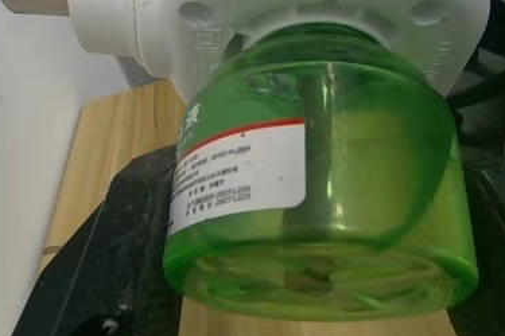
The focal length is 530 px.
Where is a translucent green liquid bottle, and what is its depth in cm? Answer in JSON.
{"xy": [319, 204], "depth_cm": 5.9}
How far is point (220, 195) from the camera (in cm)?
6.3
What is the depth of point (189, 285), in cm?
7.0
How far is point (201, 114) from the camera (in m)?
0.07
